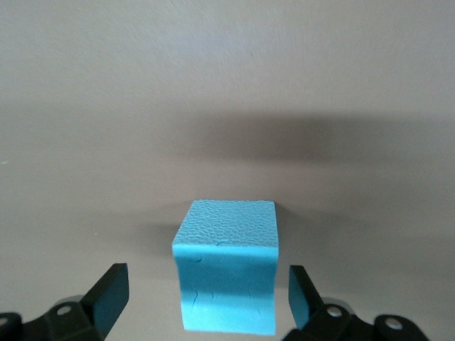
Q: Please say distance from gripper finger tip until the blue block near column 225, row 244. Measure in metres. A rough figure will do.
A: 0.02 m.
